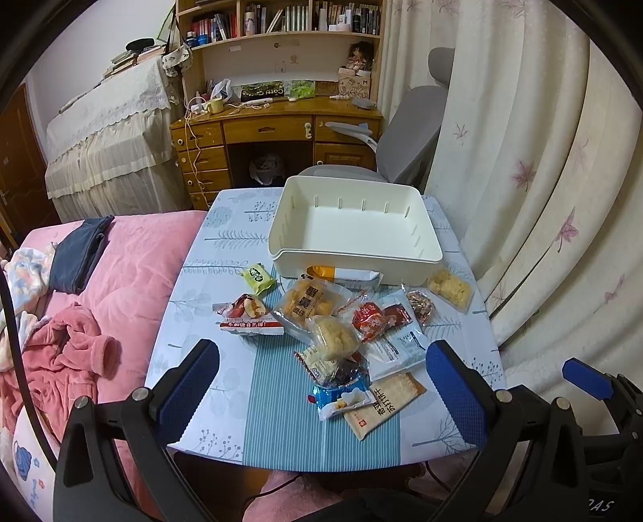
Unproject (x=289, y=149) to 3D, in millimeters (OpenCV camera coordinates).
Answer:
(-230, -906, 1668)

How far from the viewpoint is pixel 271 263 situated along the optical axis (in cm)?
50.2

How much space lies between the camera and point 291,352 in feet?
1.27

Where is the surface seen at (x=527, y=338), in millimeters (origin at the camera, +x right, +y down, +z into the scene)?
(416, 133, 355)

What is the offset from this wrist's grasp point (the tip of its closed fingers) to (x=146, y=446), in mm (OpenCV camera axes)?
(-50, 15, -86)

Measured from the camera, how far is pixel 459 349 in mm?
388

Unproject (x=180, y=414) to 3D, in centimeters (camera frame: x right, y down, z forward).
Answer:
(-5.3, 5.3, 7.1)

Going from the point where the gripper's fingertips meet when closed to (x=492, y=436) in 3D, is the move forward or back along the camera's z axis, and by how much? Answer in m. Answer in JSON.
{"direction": "back", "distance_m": 0.083}

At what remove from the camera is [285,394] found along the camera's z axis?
342 mm

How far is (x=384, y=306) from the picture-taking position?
0.40 m

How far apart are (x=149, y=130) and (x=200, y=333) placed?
4.440 ft

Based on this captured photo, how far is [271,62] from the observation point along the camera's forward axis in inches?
46.32

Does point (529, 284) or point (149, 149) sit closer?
point (529, 284)

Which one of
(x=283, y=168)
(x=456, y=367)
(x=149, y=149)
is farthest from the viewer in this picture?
(x=283, y=168)

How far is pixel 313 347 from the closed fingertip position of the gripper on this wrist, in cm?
25.8

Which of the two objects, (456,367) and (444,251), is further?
(444,251)

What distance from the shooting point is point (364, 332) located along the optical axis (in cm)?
36.2

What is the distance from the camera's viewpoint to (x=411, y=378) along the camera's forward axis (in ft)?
1.14

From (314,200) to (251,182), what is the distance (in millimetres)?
1214

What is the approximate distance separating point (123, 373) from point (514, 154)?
989 mm

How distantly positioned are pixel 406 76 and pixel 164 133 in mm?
1370

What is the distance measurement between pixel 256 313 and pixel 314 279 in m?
0.12

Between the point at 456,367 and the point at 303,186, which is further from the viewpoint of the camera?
the point at 303,186

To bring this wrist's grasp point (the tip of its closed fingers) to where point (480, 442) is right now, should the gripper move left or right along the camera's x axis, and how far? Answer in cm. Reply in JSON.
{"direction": "right", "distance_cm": 5.4}

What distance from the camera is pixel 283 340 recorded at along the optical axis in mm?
400

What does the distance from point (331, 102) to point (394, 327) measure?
4.422 ft

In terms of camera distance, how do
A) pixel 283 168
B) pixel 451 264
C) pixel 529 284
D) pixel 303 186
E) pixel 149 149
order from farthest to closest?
pixel 283 168 → pixel 149 149 → pixel 303 186 → pixel 451 264 → pixel 529 284
